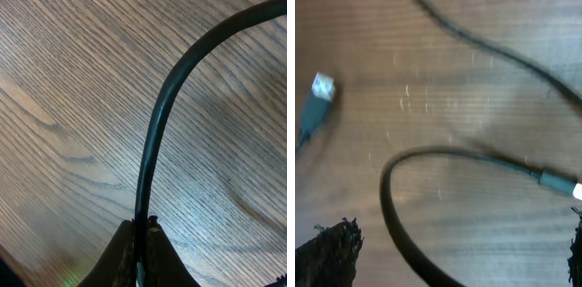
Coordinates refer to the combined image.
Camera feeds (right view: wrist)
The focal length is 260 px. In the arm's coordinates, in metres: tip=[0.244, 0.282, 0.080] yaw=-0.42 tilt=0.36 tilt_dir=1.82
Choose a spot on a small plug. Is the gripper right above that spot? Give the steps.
Small plug: pixel (559, 185)
Going straight down, the gripper lands at: (498, 174)
Error right in the picture ≈ 0.041 m
Error up in the picture ≈ -0.005 m
Picture right, in the arm's axes = (cos(yaw), sin(yaw)) = (cos(-0.42), sin(-0.42)) = (0.913, -0.408)
Picture up, in the arm's axes = (-sin(yaw), cos(yaw)) = (0.408, 0.913)
Move = error right × picture right + error up × picture up = 0.041 × (0.913, -0.408) + (-0.005) × (0.408, 0.913) = (0.035, -0.021) m
Target = tip + move = (0.244, 0.282) + (0.035, -0.021) = (0.279, 0.261) m
Distance to move = √(0.035² + (-0.021)²) = 0.041 m
Lined up (within 0.02 m)? 0.041 ≥ 0.02, so no
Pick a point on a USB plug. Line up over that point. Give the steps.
USB plug: pixel (317, 100)
Going straight down, the gripper lands at: (498, 174)
Error right in the picture ≈ -0.143 m
Error up in the picture ≈ 0.051 m
Picture right, in the arm's axes = (cos(yaw), sin(yaw)) = (cos(-0.42), sin(-0.42)) = (0.913, -0.408)
Picture up, in the arm's axes = (-sin(yaw), cos(yaw)) = (0.408, 0.913)
Move = error right × picture right + error up × picture up = -0.143 × (0.913, -0.408) + 0.051 × (0.408, 0.913) = (-0.110, 0.105) m
Target = tip + move = (0.244, 0.282) + (-0.110, 0.105) = (0.134, 0.387) m
Distance to move = √((-0.110)² + 0.105²) = 0.152 m
Already lined up (within 0.02 m)? 0.152 ≥ 0.02, so no
